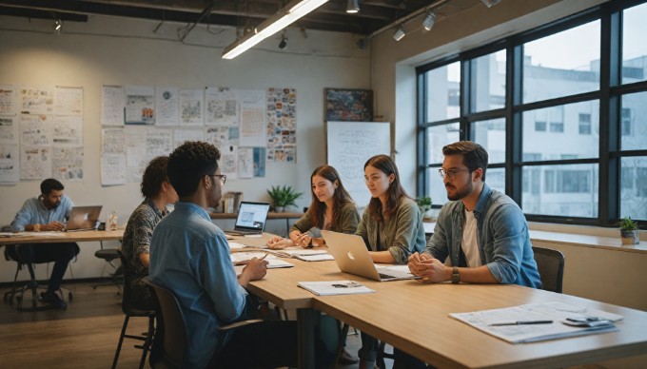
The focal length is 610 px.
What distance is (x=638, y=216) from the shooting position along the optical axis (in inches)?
187

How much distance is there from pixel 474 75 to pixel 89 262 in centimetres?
489

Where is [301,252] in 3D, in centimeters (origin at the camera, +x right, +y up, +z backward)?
(-14, -41, -368)

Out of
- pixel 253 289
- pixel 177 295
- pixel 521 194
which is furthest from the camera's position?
pixel 521 194

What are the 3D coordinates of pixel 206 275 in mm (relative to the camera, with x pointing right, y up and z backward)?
(-412, -321, -2145)

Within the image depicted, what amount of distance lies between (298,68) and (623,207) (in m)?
4.36

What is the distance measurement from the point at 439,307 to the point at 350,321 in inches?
12.3

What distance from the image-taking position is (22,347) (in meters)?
4.32

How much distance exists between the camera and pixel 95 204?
7004 mm

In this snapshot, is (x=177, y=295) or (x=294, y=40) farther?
(x=294, y=40)

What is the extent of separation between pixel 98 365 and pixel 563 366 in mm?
3209

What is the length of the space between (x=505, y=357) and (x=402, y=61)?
6221 millimetres

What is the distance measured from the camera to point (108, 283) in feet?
22.4

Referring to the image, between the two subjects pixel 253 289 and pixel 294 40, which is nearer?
pixel 253 289

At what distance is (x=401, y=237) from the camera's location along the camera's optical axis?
10.6 ft

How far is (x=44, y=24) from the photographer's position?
683 centimetres

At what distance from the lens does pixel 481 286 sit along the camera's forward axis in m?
2.44

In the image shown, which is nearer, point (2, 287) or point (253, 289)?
point (253, 289)

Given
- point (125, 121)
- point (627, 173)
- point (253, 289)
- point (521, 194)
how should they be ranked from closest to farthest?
point (253, 289), point (627, 173), point (521, 194), point (125, 121)

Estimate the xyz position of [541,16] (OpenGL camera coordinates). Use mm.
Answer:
(1938, 1491, -5383)

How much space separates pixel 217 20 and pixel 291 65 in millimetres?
1076

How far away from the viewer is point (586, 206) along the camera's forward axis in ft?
17.2

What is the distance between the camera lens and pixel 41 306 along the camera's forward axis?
5.64 m
